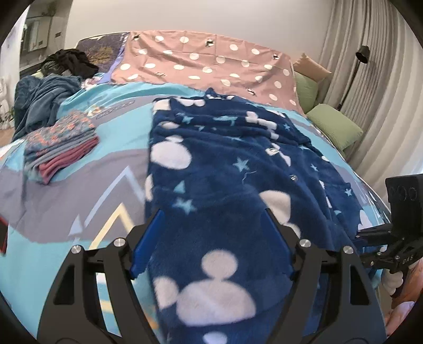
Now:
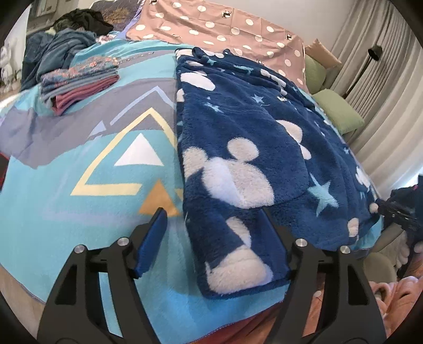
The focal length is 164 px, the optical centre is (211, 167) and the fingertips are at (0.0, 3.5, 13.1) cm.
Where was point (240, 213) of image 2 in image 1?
[220, 327]
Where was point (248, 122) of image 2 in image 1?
[227, 217]
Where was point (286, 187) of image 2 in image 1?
[269, 296]
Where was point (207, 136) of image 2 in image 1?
[176, 259]
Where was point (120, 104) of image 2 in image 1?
[93, 194]
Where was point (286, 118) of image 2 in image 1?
[273, 188]
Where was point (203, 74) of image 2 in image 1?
[178, 139]
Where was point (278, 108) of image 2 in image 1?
[264, 178]
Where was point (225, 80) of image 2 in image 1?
[203, 146]
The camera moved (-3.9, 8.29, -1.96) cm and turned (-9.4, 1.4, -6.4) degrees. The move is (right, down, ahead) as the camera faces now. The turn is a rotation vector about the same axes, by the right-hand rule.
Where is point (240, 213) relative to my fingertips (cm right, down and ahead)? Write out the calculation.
In image 1: (220, 327)
Lens distortion: too large to triangulate
Depth ≈ 11.6 cm
Right of the camera ≈ 2.1 cm
Down from the camera ≈ 3.4 cm
From the fingertips = (right, down, depth) − fingertips = (2.1, 3.4, 11.6) − (0.0, 3.5, 13.1) = (2.1, -0.1, -1.5) cm
Between the fingers? maybe
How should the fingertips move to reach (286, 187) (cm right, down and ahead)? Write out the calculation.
In image 1: (269, 296)
Lens distortion: too large to triangulate
Depth ≈ 14.0 cm
Right of the camera ≈ 7.0 cm
Down from the camera ≈ 1.9 cm
From the fingertips = (right, down, depth) − fingertips = (7.0, 1.9, 14.0) − (0.0, 3.5, 13.1) = (7.0, -1.6, 0.9) cm
Between the fingers? no
